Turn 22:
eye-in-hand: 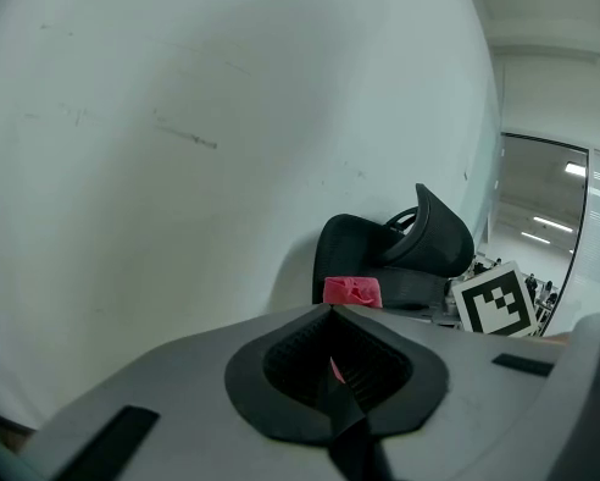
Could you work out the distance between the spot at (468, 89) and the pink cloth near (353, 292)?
1064 mm

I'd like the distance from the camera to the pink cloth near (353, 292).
213 mm

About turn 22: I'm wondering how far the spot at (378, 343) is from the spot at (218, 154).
247 mm

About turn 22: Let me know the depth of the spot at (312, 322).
88 mm

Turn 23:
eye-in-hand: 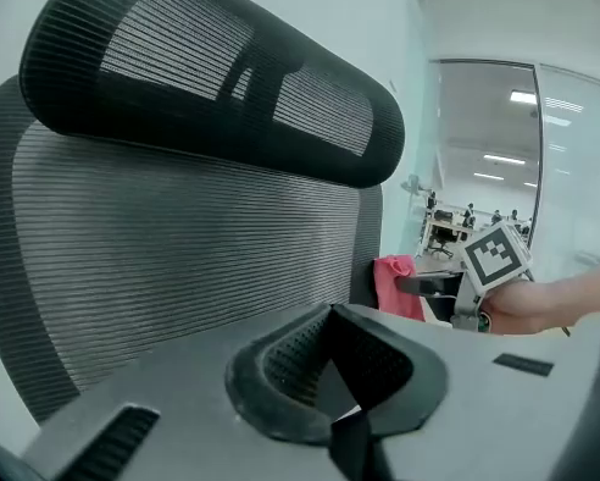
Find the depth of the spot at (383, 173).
219 mm

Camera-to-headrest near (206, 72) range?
101 mm

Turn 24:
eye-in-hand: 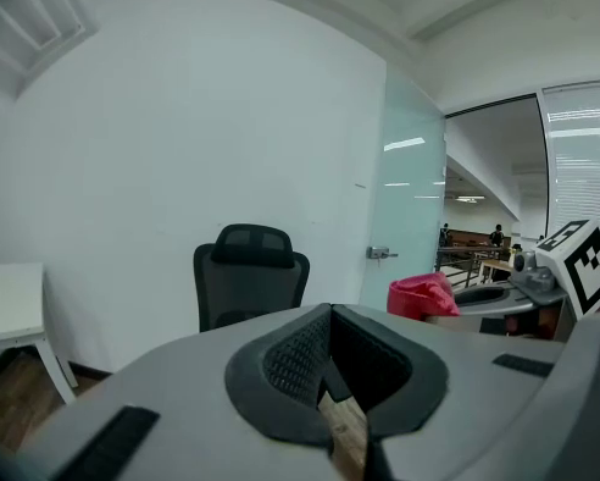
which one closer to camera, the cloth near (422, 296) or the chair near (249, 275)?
the cloth

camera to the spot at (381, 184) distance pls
1112 mm

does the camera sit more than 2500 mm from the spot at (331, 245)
no

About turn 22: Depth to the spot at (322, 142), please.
271 mm

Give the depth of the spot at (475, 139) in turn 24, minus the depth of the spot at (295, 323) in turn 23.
1649 mm

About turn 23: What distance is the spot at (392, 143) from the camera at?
194 mm

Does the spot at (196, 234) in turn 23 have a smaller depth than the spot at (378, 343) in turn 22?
no

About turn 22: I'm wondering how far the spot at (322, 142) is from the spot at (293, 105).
75 mm

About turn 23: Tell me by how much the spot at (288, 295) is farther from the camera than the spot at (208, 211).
52 mm

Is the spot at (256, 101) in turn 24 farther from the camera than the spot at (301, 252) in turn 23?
yes

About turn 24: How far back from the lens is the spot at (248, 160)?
844 mm

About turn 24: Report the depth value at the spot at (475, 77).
818 mm

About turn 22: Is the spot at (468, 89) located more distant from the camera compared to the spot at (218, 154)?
yes

